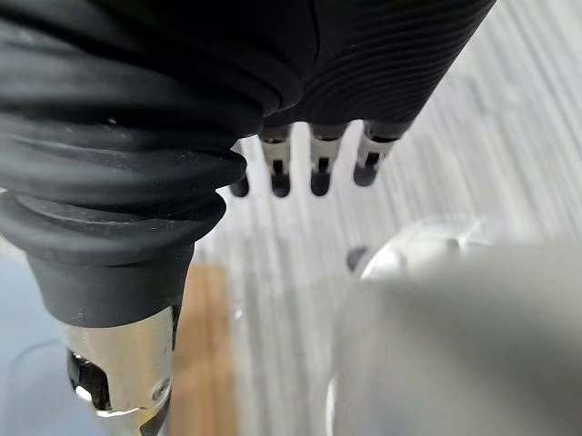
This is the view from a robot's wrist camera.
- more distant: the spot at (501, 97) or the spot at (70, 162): The spot at (501, 97)
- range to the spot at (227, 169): 2.6 inches
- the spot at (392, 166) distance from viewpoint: 23.7 inches
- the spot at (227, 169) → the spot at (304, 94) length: 1.5 inches
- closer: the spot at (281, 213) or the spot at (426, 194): The spot at (426, 194)
